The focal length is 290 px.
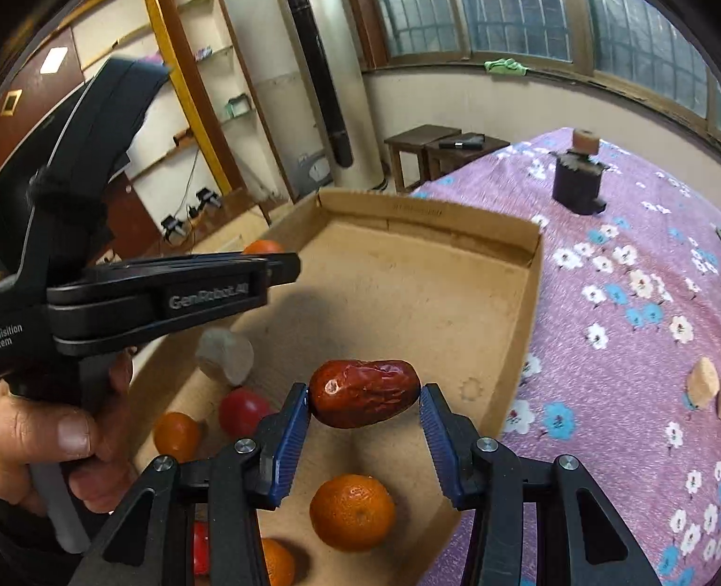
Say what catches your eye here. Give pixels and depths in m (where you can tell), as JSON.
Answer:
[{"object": "wrinkled red date", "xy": [364, 393], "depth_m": 0.110}, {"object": "purple flowered bedspread", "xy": [628, 348]}]

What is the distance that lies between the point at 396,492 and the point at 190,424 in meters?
0.125

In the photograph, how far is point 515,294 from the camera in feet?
0.592

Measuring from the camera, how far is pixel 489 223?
0.192 metres

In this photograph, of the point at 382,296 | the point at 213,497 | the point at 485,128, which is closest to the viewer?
the point at 213,497

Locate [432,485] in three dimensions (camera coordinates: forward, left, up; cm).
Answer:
(11.3, -3.4, -9.1)

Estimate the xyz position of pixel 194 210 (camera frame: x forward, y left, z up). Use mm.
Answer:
(1551, 1037, 533)

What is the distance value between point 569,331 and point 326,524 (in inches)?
7.37

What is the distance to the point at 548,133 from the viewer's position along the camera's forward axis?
16.56 inches

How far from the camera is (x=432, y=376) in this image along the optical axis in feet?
0.505

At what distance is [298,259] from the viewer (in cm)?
17.8

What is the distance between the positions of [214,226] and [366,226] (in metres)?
1.493

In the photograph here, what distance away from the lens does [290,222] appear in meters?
0.250

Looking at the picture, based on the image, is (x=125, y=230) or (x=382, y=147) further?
(x=382, y=147)

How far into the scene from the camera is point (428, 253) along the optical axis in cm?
22.4

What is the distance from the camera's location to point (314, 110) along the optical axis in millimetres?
1546

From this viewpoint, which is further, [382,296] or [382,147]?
[382,147]

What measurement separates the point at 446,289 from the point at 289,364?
0.117 metres
